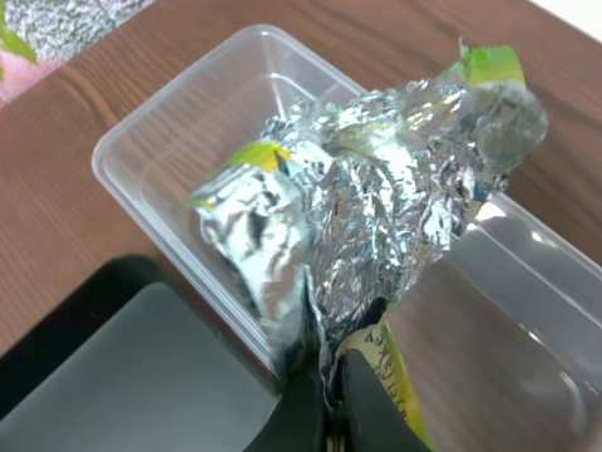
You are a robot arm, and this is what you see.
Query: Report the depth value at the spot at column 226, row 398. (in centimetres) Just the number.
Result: 26.3
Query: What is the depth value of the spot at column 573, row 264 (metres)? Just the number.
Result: 0.187
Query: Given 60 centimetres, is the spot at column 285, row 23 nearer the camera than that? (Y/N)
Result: Y
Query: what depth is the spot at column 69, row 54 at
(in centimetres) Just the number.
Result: 38.5
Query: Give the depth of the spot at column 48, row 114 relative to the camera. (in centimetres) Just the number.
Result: 36.0
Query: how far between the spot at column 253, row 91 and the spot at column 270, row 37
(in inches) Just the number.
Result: 1.5
